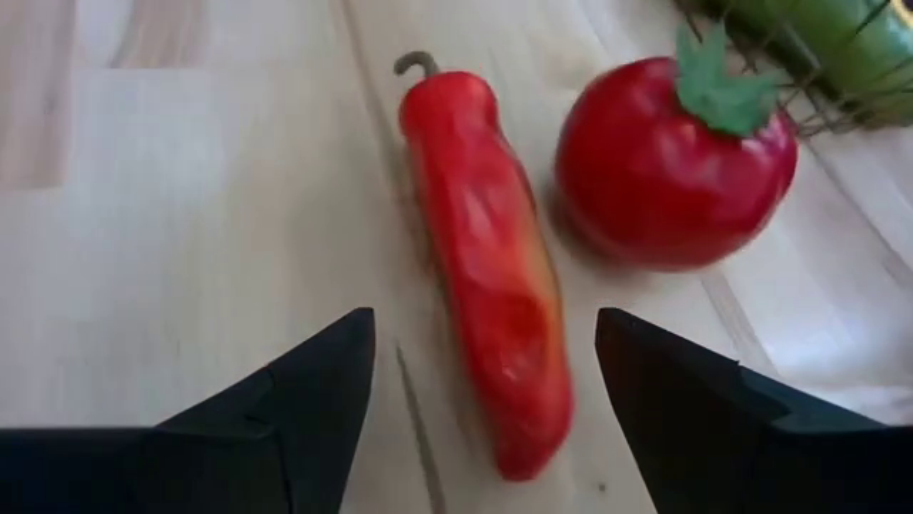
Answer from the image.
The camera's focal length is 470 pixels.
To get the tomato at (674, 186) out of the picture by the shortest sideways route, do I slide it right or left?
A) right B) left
A) right
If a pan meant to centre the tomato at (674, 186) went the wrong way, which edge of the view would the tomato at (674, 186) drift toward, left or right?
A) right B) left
A) right
